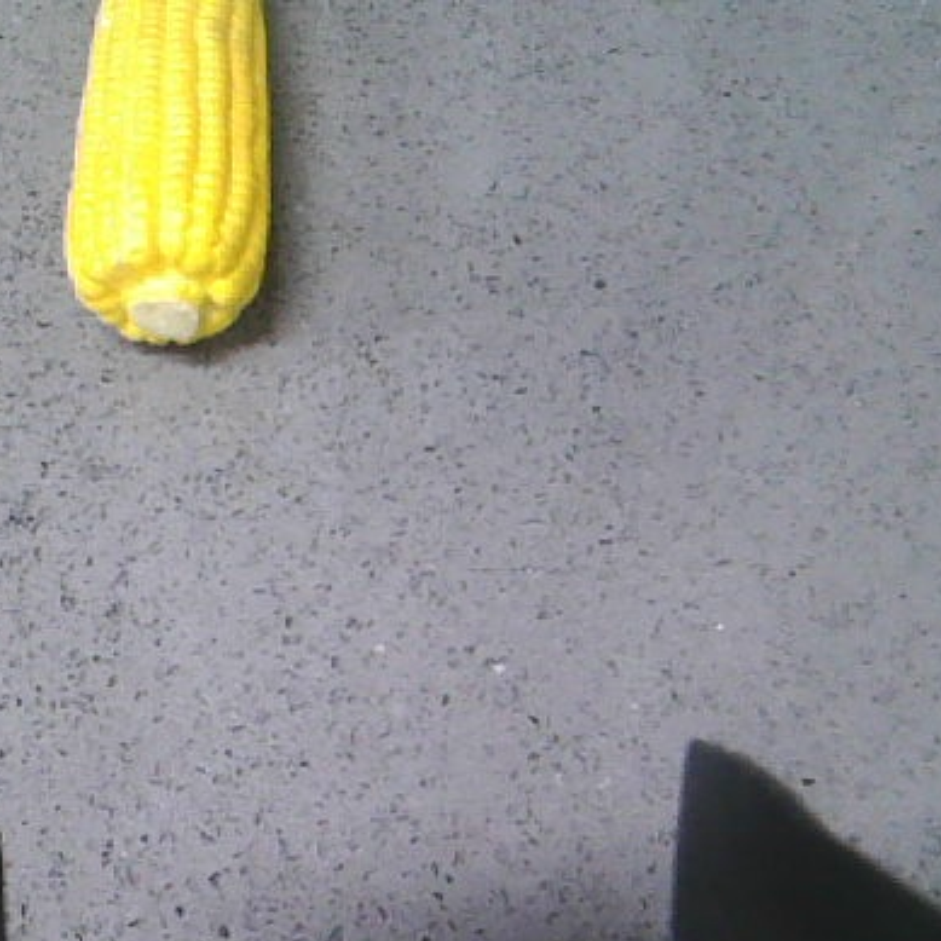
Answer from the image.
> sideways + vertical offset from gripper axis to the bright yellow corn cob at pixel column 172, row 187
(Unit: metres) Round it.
left: 0.04, then up: 0.05
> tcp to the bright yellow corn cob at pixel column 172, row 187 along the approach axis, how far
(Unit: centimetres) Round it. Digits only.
21
